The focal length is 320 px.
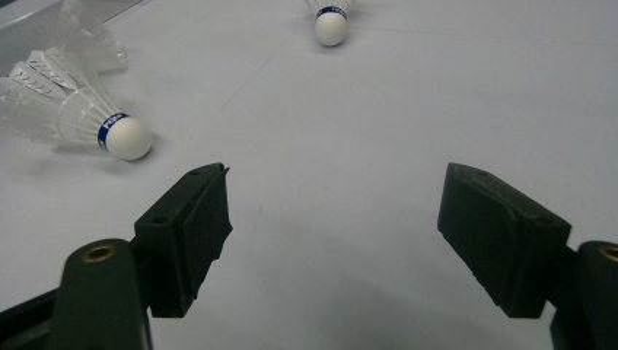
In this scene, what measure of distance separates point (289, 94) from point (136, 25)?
0.810 feet

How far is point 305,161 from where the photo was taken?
17.8 cm

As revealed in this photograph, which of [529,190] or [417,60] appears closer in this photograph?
[529,190]

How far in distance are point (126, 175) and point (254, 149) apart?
0.259 ft

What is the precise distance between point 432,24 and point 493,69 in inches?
3.09

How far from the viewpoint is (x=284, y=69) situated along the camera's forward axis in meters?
0.25

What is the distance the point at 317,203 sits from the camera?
6.22 inches

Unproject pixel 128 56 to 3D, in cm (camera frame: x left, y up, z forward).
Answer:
(17.2, 11.4, 30.2)

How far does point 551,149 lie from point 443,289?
0.332 feet

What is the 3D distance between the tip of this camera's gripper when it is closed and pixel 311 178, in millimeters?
57

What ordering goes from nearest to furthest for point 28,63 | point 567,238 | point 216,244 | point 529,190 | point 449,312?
point 567,238 → point 216,244 → point 449,312 → point 529,190 → point 28,63

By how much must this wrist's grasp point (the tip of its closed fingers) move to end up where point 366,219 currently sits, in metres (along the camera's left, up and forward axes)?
(-0.018, -0.014, 0.036)

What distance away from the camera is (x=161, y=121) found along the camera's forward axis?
221 mm

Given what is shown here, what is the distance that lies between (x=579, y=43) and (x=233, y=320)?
11.26 inches

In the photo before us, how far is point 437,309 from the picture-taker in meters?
0.12

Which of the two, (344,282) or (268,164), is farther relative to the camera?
(268,164)

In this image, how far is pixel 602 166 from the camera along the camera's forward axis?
0.15m

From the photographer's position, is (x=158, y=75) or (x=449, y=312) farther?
(x=158, y=75)

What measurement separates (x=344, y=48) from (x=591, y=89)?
164 millimetres

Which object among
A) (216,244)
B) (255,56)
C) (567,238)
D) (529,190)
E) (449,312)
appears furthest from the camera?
(255,56)

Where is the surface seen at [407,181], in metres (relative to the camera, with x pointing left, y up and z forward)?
(-0.050, -0.003, 0.160)

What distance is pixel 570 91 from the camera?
19.1cm

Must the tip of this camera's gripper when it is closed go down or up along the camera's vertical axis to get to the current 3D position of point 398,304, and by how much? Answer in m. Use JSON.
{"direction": "down", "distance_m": 0.043}

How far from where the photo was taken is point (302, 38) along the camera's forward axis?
0.905 ft

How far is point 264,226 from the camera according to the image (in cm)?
15.3

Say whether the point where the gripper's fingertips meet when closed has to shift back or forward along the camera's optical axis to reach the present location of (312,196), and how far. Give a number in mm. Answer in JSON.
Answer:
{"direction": "forward", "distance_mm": 49}

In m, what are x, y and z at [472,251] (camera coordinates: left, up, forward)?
(-0.043, -0.020, 0.083)
